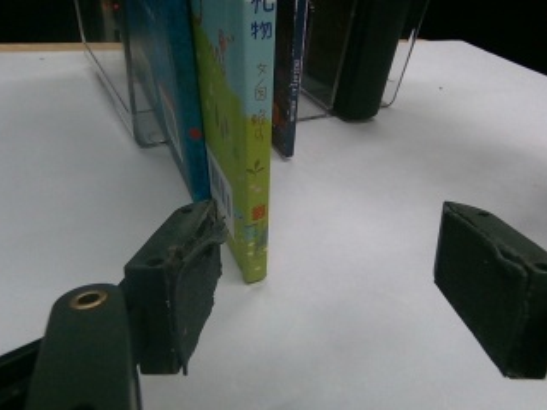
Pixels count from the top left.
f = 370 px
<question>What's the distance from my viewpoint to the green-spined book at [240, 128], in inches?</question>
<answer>About 4.7in</answer>
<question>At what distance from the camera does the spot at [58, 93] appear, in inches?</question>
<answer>About 11.2in</answer>
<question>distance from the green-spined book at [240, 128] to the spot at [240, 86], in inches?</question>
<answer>About 0.6in</answer>
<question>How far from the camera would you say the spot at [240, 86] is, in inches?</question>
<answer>About 4.2in</answer>
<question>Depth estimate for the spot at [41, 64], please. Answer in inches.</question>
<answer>About 12.6in</answer>
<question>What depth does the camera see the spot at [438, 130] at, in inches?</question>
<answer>About 12.9in</answer>
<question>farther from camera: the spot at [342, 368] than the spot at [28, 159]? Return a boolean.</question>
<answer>False</answer>
